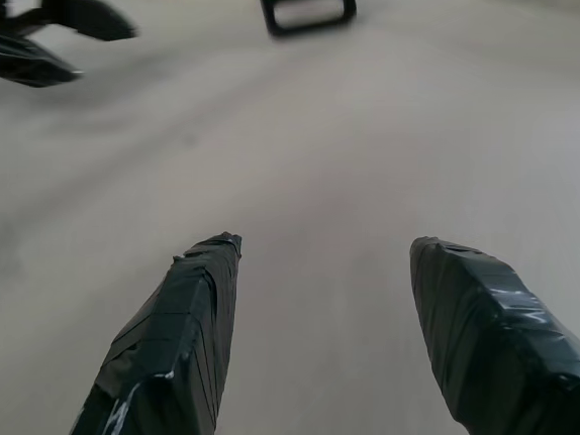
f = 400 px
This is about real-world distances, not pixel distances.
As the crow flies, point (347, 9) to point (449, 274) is 0.29m.
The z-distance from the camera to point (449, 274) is 0.08m.
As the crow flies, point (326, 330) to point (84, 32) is 0.28m.
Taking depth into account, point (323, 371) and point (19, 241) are 0.16m apart.
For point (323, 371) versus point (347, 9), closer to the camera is point (323, 371).
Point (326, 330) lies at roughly 0.11m from the camera.
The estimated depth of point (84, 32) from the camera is 0.28m.
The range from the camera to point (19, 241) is 0.19m.
